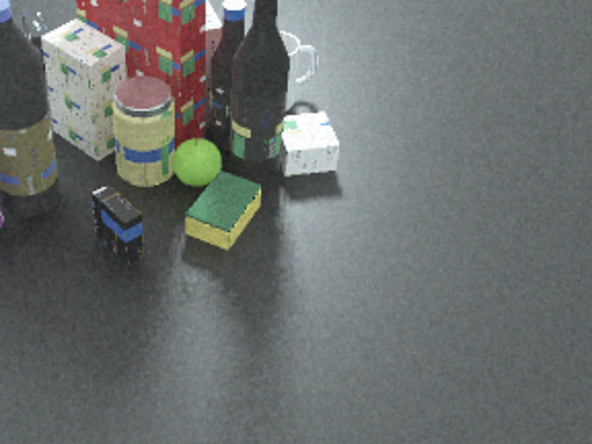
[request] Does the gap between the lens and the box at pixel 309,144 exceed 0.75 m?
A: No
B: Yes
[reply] B
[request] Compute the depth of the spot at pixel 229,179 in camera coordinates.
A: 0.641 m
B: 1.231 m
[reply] B
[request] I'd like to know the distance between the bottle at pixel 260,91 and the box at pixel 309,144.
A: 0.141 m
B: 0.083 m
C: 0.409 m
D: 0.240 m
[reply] A
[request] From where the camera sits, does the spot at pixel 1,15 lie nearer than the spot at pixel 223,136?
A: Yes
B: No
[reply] A
